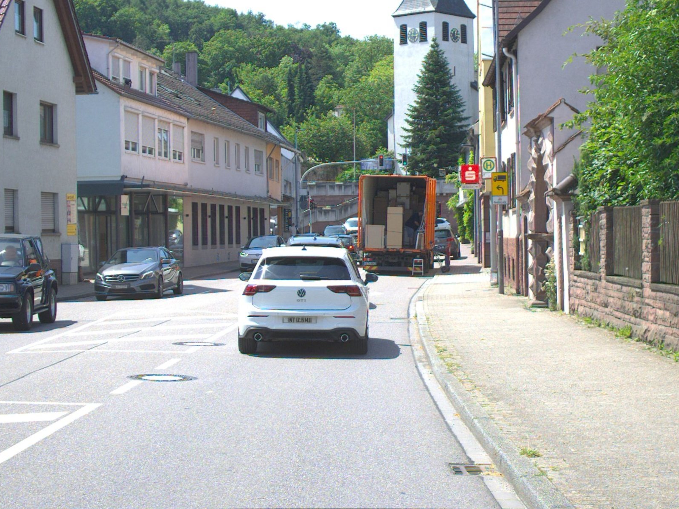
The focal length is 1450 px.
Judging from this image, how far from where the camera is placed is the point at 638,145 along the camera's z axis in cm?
2169

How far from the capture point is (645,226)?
2044 centimetres

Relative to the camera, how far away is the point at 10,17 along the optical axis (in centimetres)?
4167

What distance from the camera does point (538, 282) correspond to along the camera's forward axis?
36.4 meters

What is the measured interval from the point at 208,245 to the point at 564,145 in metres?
38.9

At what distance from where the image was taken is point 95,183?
181ft

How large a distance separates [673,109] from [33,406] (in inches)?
389

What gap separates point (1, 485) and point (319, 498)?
198cm

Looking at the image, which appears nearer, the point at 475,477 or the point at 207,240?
the point at 475,477

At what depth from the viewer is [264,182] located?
79744 mm

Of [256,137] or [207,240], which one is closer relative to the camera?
[207,240]

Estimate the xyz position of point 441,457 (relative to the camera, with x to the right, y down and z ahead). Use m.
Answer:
(0.74, 1.45, 10.49)

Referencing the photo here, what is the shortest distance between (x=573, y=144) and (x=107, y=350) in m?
12.9

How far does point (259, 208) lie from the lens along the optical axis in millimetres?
79400

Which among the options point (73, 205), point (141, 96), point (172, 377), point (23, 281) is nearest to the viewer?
point (172, 377)

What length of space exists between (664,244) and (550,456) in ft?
29.9

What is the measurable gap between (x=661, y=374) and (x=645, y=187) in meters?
5.47

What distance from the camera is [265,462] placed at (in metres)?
10.1

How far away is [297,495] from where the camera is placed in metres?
8.94

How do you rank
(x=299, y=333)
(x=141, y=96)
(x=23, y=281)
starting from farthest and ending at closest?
(x=141, y=96) > (x=23, y=281) > (x=299, y=333)

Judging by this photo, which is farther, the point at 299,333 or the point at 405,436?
the point at 299,333

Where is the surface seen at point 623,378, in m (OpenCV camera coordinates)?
(2.94, 1.27, 15.09)

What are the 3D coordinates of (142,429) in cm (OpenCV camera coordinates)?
(-160, 141, 1179)
